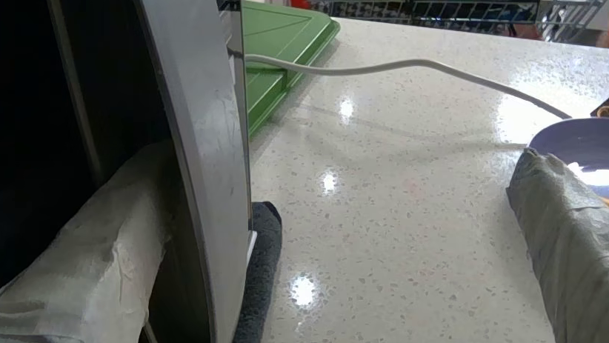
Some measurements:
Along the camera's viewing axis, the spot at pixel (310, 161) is 0.407 metres out.
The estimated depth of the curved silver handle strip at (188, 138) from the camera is 0.092 metres.
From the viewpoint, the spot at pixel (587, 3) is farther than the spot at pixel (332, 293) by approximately 0.673 metres.
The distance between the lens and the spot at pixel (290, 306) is 0.290 metres.
